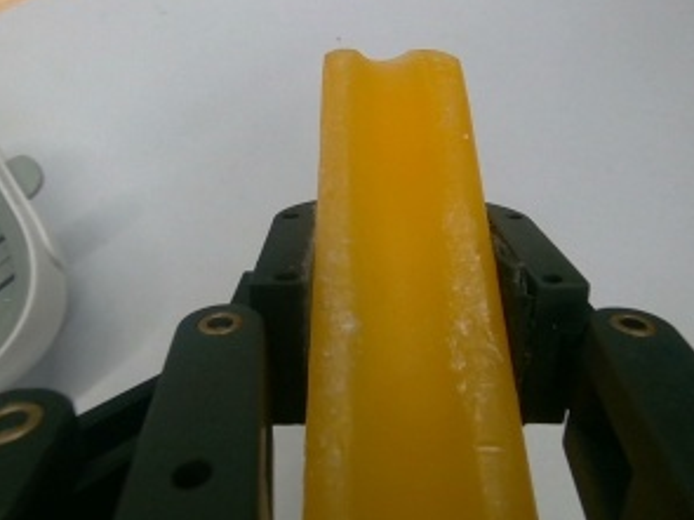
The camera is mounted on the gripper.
1. Estimate the distance between the camera and the orange bar near (408,316).
Approx. 0.08 m
2. Please tell me the depth of the point at (535,97) as seen from the camera.
Approx. 0.27 m
3. Compared with the point at (130,36), is the point at (354,401) closer to the camera?
Yes
4. How much distance separates the camera from the point at (309,276)?
Approx. 0.09 m
5. The point at (674,267) is how far from the camera?
Approx. 0.24 m
6. From the camera's point of view, which is nearer: the point at (499,130) or the point at (335,74)?
The point at (335,74)
7. How distant is the orange bar near (408,316) from the point at (674,267)?
Approx. 0.22 m
